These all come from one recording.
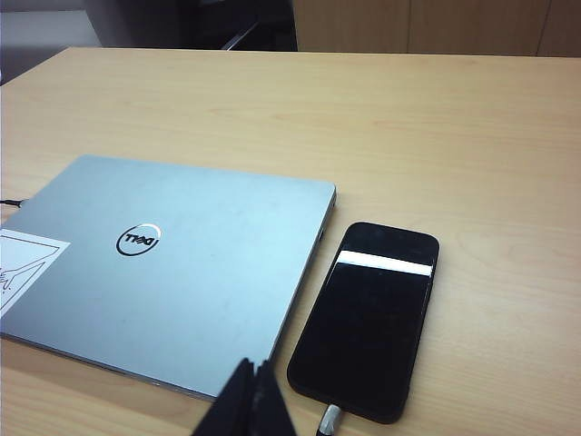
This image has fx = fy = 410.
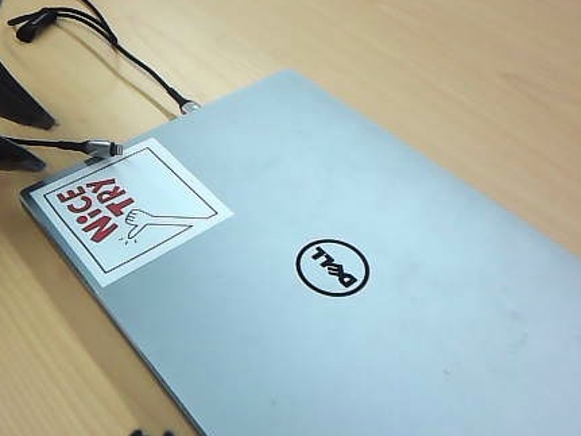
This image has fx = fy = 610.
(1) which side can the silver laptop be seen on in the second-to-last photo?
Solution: Left
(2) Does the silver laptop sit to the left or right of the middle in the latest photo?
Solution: Right
